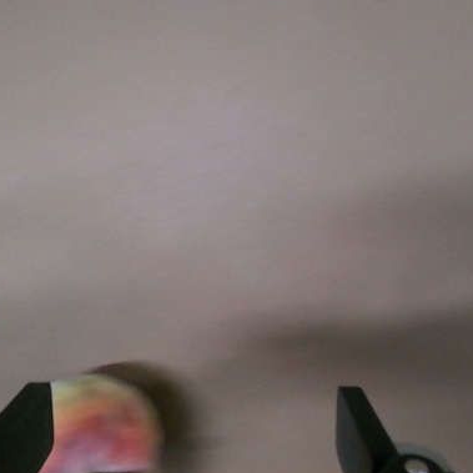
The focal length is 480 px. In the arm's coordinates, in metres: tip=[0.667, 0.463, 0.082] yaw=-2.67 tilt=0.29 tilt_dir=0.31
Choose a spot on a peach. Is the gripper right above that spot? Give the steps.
Peach: at (97, 451)
Going straight down, the gripper lands at: (255, 327)
Offset right in the picture ≈ -0.063 m
Offset up in the picture ≈ -0.049 m
Picture right, in the arm's axes = (cos(yaw), sin(yaw)) = (cos(-2.67), sin(-2.67)) = (-0.891, -0.454)
Picture up, in the arm's axes = (-sin(yaw), cos(yaw)) = (0.454, -0.891)
Move = offset right × picture right + offset up × picture up = -0.063 × (-0.891, -0.454) + (-0.049) × (0.454, -0.891) = (0.034, 0.072) m
New position = tip + move = (0.667, 0.463) + (0.034, 0.072) = (0.701, 0.535) m
Distance to move = √(0.034² + 0.072²) = 0.080 m
Lined up (within 0.02 m)? 0.080 ≥ 0.02, so no
